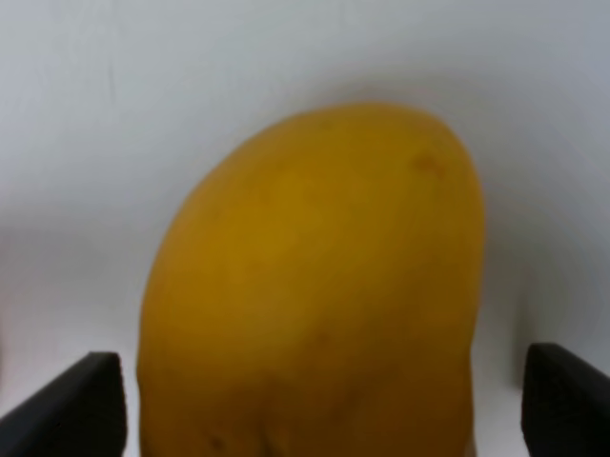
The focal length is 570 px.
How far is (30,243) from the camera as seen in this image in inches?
5.57

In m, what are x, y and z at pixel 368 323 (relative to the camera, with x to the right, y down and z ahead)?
(0.009, 0.013, 0.085)

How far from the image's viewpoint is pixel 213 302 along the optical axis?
0.280 ft

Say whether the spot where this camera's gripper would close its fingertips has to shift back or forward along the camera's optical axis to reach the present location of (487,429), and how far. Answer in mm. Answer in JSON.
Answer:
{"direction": "forward", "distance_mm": 21}

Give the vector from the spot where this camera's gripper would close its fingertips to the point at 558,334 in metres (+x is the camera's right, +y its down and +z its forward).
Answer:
(0.053, -0.008, 0.012)

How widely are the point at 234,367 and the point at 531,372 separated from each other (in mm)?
66

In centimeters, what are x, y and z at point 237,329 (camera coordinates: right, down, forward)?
(-1.0, 1.4, 8.4)

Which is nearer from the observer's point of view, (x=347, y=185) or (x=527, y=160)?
(x=347, y=185)

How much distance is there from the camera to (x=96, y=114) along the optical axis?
130 mm

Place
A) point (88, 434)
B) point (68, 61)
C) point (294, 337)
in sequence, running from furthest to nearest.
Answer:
point (68, 61) → point (88, 434) → point (294, 337)

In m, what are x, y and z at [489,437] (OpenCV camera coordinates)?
(0.045, 0.050, 0.142)

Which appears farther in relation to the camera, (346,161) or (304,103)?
(304,103)

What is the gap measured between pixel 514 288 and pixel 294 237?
0.067m

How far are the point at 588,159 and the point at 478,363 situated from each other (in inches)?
2.04

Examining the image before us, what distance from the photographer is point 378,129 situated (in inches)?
3.64

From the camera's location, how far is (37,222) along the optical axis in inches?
5.50

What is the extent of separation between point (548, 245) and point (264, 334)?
73 mm

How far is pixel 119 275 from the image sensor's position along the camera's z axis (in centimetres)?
14.1

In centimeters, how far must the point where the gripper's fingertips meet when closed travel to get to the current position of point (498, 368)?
4.4

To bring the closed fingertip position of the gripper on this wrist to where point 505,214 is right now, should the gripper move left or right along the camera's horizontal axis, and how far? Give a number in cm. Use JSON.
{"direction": "right", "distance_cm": 3.9}

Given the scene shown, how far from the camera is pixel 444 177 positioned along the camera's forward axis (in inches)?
3.64

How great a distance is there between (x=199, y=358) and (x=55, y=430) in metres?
0.029

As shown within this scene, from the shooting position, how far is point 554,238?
0.125 metres

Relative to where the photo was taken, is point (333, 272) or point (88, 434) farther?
point (88, 434)

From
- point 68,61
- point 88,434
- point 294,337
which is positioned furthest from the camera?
point 68,61

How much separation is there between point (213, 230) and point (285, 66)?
49 millimetres

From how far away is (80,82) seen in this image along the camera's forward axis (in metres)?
0.128
